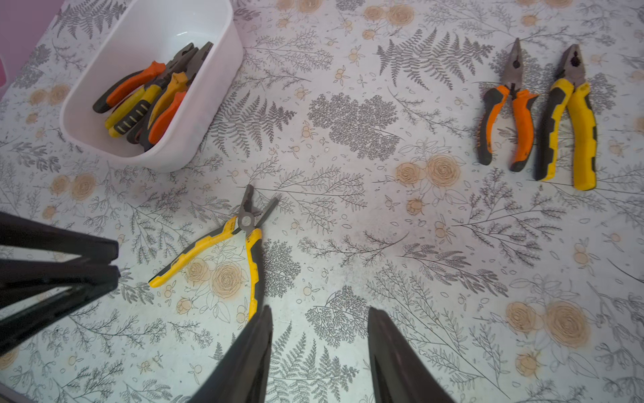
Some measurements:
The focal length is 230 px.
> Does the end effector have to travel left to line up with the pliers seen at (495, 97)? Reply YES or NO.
NO
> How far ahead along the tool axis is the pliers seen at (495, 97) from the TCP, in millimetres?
approx. 231mm
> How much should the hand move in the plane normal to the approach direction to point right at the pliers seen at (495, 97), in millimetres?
211mm to the right; 67mm up
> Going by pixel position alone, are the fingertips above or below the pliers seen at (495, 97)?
below
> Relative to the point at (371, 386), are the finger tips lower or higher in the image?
higher
